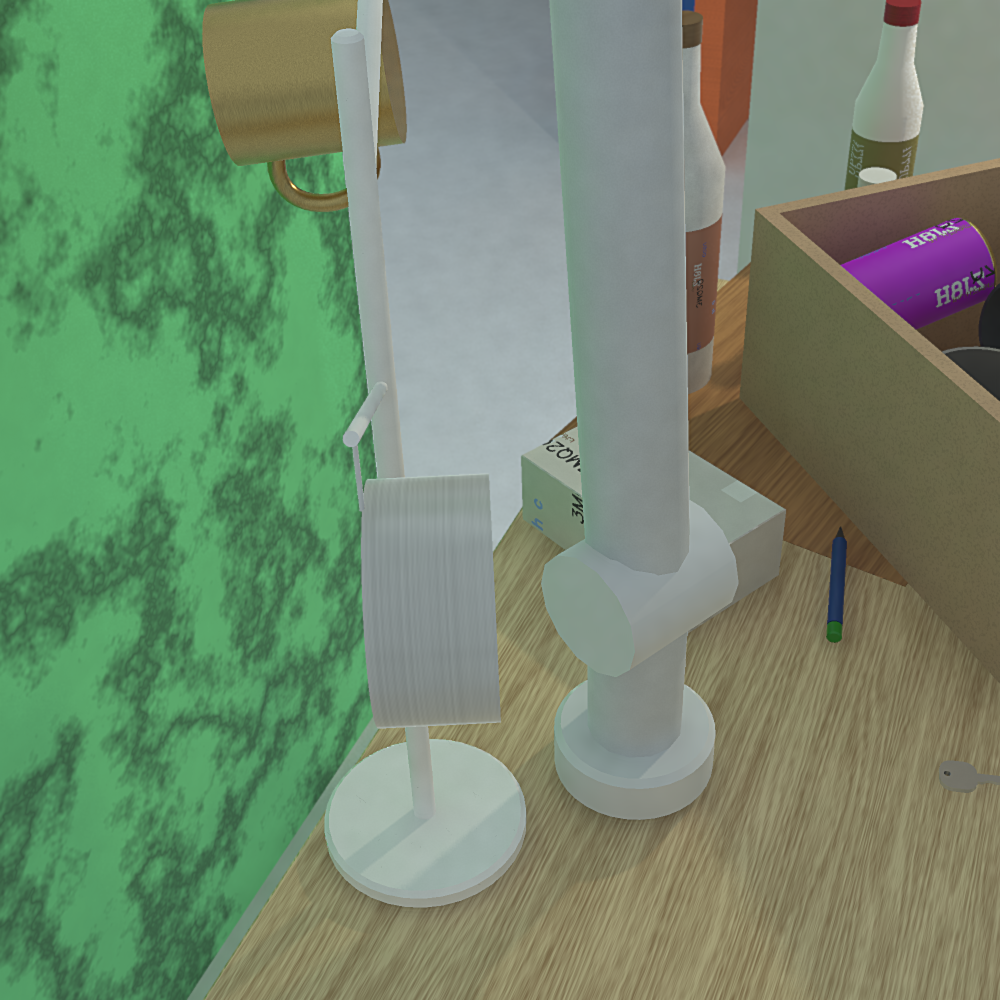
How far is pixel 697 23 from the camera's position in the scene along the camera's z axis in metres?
1.017

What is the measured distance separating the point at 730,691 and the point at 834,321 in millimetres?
275

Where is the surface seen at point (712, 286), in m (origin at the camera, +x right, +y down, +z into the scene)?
(0.169, -0.169, 1.136)

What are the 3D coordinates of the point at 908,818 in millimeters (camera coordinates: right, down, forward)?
(237, 185, 831)

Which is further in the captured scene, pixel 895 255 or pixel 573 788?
pixel 895 255

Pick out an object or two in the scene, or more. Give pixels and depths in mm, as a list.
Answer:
- can (930, 272): 1037 mm
- mug (290, 86): 704 mm

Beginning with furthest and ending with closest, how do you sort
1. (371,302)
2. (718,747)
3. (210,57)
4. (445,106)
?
1. (445,106)
2. (718,747)
3. (210,57)
4. (371,302)

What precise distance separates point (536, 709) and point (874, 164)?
667 millimetres

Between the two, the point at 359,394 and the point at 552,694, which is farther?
the point at 359,394

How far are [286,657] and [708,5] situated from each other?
185.1 centimetres

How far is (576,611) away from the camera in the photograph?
0.770m

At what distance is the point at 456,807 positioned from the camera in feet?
2.726

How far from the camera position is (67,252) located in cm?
106.9

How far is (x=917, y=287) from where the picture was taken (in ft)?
3.399

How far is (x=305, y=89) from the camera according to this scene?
0.705m

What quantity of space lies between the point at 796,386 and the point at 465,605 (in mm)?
619

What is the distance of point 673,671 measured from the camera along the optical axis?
0.795 metres

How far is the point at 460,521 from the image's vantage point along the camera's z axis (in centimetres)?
52.9
